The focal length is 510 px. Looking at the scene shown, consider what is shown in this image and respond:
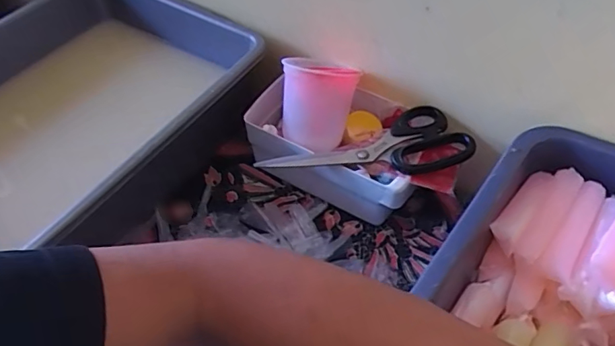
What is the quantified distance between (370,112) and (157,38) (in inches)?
12.72

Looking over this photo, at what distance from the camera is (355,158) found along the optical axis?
1.704ft

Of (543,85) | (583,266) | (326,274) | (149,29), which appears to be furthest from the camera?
(149,29)

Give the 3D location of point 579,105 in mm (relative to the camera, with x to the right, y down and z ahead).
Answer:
(244, -61, 458)

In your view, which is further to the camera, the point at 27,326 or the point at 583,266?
the point at 583,266

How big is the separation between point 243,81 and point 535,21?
307mm

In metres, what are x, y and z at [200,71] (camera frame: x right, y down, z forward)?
(-0.146, -0.140, 0.698)

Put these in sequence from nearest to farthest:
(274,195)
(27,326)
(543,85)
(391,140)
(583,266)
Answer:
(27,326)
(583,266)
(543,85)
(391,140)
(274,195)

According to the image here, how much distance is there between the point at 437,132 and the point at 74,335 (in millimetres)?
392

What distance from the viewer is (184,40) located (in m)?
0.68

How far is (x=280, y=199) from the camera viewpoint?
600mm

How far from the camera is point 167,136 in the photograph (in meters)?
0.50

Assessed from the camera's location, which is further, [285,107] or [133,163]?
[285,107]

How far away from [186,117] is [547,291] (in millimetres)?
370

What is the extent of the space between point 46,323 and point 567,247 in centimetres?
39.3

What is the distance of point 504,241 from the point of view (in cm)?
43.2

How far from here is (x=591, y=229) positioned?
43.9 cm

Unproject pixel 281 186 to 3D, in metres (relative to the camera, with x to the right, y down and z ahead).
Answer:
(-0.031, 0.017, 0.616)

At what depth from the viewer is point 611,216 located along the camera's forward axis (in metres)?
0.44

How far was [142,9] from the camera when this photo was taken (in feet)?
2.26

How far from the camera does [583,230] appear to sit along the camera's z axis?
440 mm

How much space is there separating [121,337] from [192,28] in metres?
0.47

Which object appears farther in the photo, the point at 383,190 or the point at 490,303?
the point at 383,190
